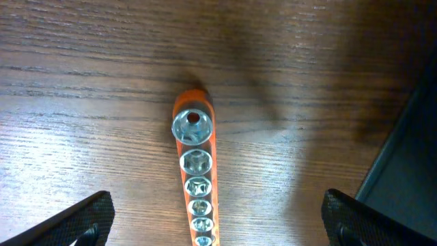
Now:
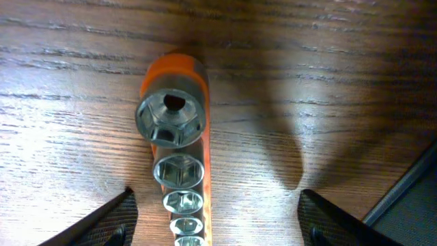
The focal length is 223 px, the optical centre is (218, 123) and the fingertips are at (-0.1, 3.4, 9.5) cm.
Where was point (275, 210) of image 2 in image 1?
[269, 208]
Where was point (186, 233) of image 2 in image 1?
[199, 214]
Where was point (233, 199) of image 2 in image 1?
[235, 197]
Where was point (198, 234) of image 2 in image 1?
[208, 215]
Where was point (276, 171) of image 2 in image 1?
[266, 172]
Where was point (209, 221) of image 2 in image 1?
[217, 212]
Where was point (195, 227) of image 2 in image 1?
[206, 209]
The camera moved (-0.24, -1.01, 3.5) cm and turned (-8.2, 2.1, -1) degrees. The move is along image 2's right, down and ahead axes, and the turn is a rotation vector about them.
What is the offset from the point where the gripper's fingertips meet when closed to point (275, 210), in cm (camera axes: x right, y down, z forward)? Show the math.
In image 1: (269, 208)
Lens distortion: small
With the camera's turn undone = (269, 208) rotated by (8.2, -2.1, 1) degrees = (257, 173)
Parallax in y = 173 − 210 = -37 px
Pixels from centre = 173 − 123 = 50 px
Depth = (focal length × move down − pixels from centre × move ahead) ÷ parallax = (223 × (-1.01) − 50 × 3.5) ÷ (-37) = (-225.23 − 175) ÷ (-37) = -400.23 ÷ (-37) = 10.8 cm
Right of the camera = (x − centre x) × depth ÷ focal length = (275 − 218) × 10.8 ÷ 223 = 2.8 cm
Down from the camera = (y − centre y) × depth ÷ focal length = (210 − 123) × 10.8 ÷ 223 = 4.2 cm
Offset = (right, down, depth) − fingertips = (2.8, 4.2, 10.8) − (-0.1, 3.4, 9.5) = (2.9, 0.8, 1.3) cm
Between the fingers? maybe
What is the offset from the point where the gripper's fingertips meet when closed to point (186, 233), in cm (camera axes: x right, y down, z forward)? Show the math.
In image 1: (199, 214)
Lens distortion: small
With the camera's turn undone = (199, 214) rotated by (8.2, -2.1, 1) degrees = (191, 178)
Parallax in y = 178 − 233 = -55 px
Pixels from centre = 178 − 123 = 55 px
Depth = (focal length × move down − pixels from centre × move ahead) ÷ parallax = (223 × (-1.01) − 55 × 3.5) ÷ (-55) = (-225.23 − 192.5) ÷ (-55) = -417.73 ÷ (-55) = 7.6 cm
Right of the camera = (x − centre x) × depth ÷ focal length = (186 − 218) × 7.6 ÷ 223 = -1.1 cm
Down from the camera = (y − centre y) × depth ÷ focal length = (233 − 123) × 7.6 ÷ 223 = 3.7 cm
Offset = (right, down, depth) − fingertips = (-1.1, 3.7, 7.6) − (-0.1, 3.4, 9.5) = (-1.0, 0.3, -1.9) cm
Between the fingers? yes
